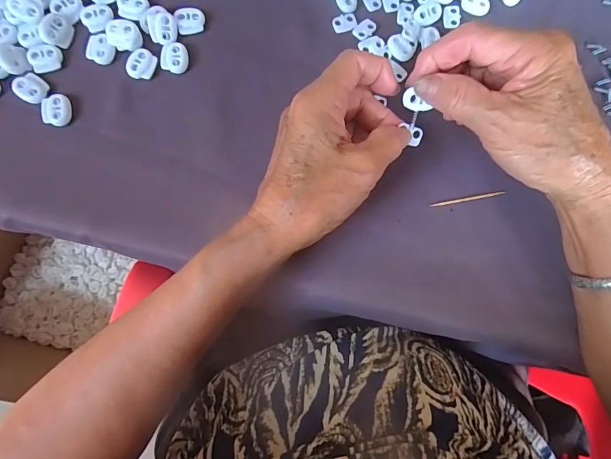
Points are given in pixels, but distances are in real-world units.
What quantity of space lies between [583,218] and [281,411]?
0.744 feet

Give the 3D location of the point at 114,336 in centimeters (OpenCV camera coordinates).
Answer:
(-10.9, 6.1, 21.6)

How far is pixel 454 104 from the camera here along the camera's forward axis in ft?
0.721

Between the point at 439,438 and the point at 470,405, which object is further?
the point at 470,405

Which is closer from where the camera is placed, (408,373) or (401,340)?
(408,373)

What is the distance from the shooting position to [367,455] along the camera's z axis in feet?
0.684

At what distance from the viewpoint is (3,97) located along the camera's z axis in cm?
27.4

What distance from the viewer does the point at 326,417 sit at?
0.790 feet

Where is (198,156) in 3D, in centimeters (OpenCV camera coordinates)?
(-7.7, -5.3, 27.6)

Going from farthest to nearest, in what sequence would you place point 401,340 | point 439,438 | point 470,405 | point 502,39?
point 401,340
point 470,405
point 439,438
point 502,39

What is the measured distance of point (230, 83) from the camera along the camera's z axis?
0.926 feet

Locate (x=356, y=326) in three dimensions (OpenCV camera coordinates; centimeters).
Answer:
(4.2, 8.0, 30.7)

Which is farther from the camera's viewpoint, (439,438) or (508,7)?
(508,7)

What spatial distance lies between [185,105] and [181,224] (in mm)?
87

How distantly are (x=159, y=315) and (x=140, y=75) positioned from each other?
0.177 meters

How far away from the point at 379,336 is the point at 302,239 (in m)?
0.134

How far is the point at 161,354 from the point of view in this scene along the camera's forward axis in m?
0.210

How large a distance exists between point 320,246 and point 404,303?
7.6 centimetres

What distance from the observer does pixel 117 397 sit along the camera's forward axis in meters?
0.206

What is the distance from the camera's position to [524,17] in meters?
0.305

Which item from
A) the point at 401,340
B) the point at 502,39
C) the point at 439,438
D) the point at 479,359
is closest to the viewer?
the point at 502,39

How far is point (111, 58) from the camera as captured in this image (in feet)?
0.917

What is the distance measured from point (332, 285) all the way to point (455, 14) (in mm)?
236
